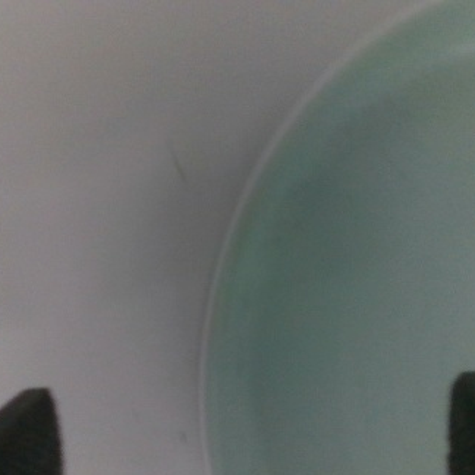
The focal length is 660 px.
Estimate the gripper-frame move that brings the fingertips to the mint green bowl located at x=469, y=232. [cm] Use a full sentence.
That's 5.7 cm to the right, 1.3 cm up and 6.7 cm forward.
